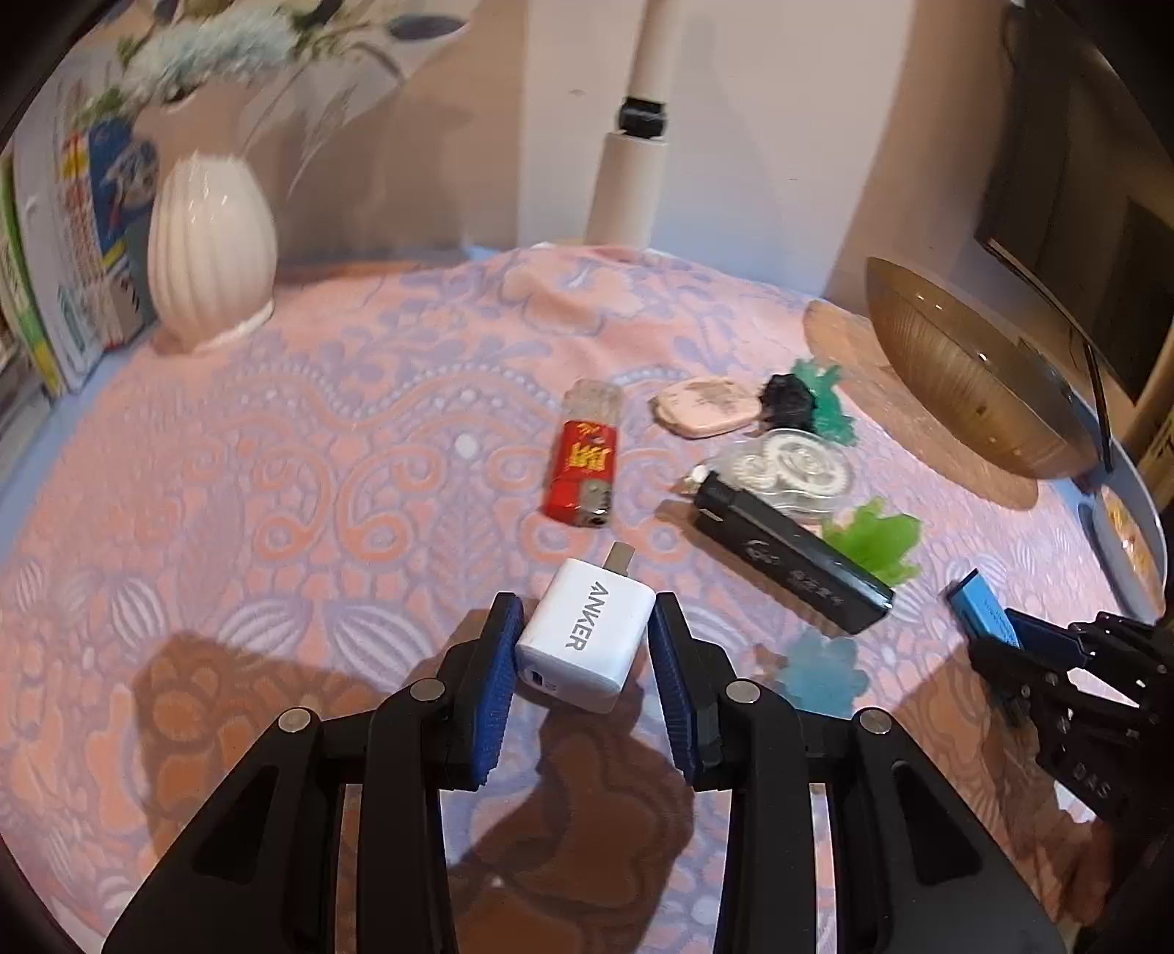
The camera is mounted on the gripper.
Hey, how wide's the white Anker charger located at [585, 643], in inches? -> 1.0 inches
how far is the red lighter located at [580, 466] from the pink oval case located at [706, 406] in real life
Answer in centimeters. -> 7.4 centimeters
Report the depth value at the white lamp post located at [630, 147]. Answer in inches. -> 9.3 inches
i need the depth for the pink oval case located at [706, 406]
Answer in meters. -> 0.199 meters
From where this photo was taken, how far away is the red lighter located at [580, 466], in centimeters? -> 16.2 centimeters
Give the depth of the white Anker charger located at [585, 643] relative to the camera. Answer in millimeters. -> 99 millimeters
